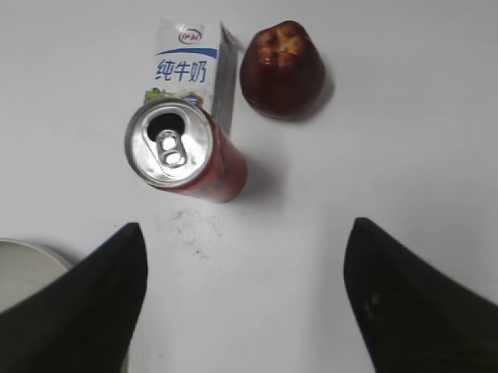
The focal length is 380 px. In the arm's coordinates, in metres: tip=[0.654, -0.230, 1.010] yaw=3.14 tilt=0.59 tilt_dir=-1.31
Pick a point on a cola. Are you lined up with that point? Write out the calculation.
Cola: pixel (191, 155)
Spot straight below the gripper: (286, 235)
Error right in the image ≈ -0.046 m
Error up in the image ≈ 0.048 m
Image right, in the arm's axes = (cos(yaw), sin(yaw)) = (cos(3.14), sin(3.14)) = (-1.000, 0.002)
Image up, in the arm's axes = (-sin(yaw), cos(yaw)) = (-0.002, -1.000)
Move = error right × image right + error up × image up = -0.046 × (-1.000, 0.002) + 0.048 × (-0.002, -1.000) = (0.046, -0.048) m
Target = tip + move = (0.654, -0.230) + (0.046, -0.048) = (0.700, -0.278) m
Length of the move = √(0.046² + (-0.048)²) = 0.066 m
Lined up (within 0.02 m)? 0.066 ≥ 0.02, so no
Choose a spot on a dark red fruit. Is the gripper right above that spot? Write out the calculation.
Dark red fruit: pixel (282, 69)
Spot straight below the gripper: (286, 235)
Error right in the image ≈ 0.003 m
Error up in the image ≈ 0.124 m
Image right, in the arm's axes = (cos(yaw), sin(yaw)) = (cos(3.14), sin(3.14)) = (-1.000, 0.002)
Image up, in the arm's axes = (-sin(yaw), cos(yaw)) = (-0.002, -1.000)
Move = error right × image right + error up × image up = 0.003 × (-1.000, 0.002) + 0.124 × (-0.002, -1.000) = (-0.003, -0.124) m
Target = tip + move = (0.654, -0.230) + (-0.003, -0.124) = (0.651, -0.354) m
Length of the move = √((-0.003)² + (-0.124)²) = 0.124 m
Lined up (within 0.02 m)? 0.124 ≥ 0.02, so no
